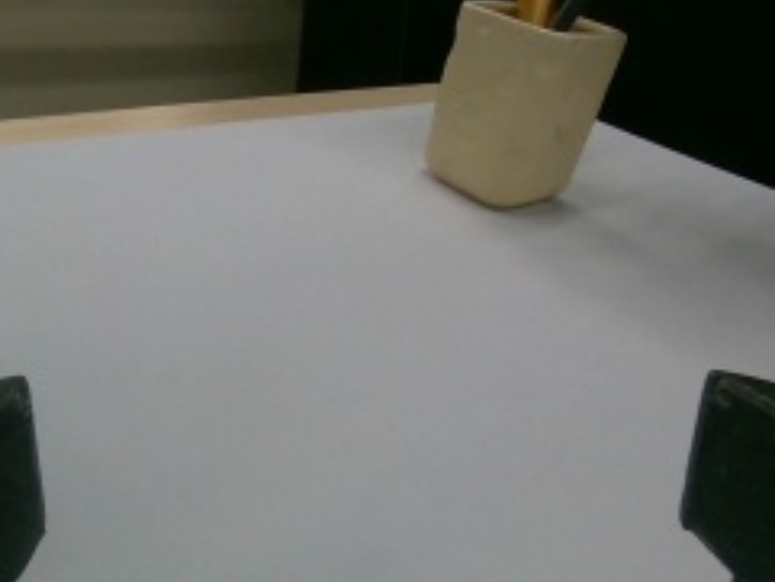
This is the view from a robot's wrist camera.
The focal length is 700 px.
<question>How far should the jaws open to grab the cup near (x=525, y=101), in centimetres?</question>
<answer>10 cm</answer>
